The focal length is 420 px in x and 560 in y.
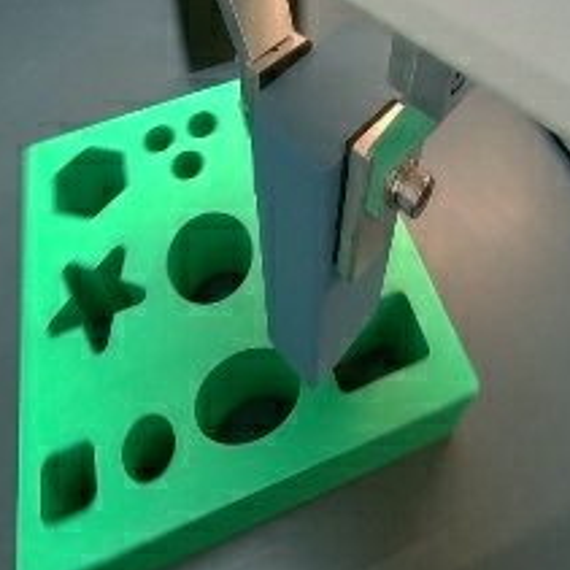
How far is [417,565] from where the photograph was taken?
8.78 inches

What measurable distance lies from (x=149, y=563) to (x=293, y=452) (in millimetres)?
86

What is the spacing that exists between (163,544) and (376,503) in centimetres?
11.7

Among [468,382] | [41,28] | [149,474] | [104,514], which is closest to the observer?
[104,514]

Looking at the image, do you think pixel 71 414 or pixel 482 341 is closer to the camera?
pixel 71 414

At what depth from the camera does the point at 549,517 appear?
0.230 meters

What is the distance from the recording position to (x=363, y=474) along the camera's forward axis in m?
0.244

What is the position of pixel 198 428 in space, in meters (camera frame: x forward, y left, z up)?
(0.211, 0.043, -0.054)

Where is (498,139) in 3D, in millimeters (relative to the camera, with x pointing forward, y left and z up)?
(357, -181, 93)

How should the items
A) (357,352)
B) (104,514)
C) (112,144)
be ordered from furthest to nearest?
(112,144) > (357,352) > (104,514)

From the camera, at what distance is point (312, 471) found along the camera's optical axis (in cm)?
20.5

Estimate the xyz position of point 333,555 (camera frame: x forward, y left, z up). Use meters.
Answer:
(0.227, -0.027, -0.111)

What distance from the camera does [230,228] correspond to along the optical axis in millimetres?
278

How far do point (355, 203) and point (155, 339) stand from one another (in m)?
0.153

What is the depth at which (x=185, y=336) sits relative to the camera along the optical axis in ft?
0.768

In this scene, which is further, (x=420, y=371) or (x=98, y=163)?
(x=98, y=163)

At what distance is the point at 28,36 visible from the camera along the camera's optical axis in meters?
0.457

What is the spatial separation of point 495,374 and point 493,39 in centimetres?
23.9

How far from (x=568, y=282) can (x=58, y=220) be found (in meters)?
0.349

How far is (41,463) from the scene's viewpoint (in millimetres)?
207

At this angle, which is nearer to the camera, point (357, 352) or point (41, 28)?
point (357, 352)

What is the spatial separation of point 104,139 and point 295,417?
0.210 meters

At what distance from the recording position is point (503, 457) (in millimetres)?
245
